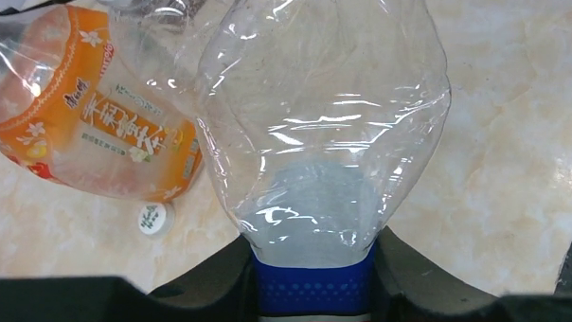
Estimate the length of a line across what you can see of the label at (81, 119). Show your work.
Real size ≈ 13.4 cm
Edges: (20, 40), (145, 200)
Size in pixels = sqrt((145 - 20)^2 + (200 - 40)^2) = 203 px
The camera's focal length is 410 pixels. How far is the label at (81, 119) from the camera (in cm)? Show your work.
Depth = focal length * real size / size in pixels = 410 * 13.4 / 203 = 27.1 cm
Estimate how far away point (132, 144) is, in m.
0.294
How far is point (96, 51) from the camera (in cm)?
24.6
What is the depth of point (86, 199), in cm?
39.3
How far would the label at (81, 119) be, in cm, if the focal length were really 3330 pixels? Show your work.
Depth = focal length * real size / size in pixels = 3330 * 13.4 / 203 = 219.8 cm
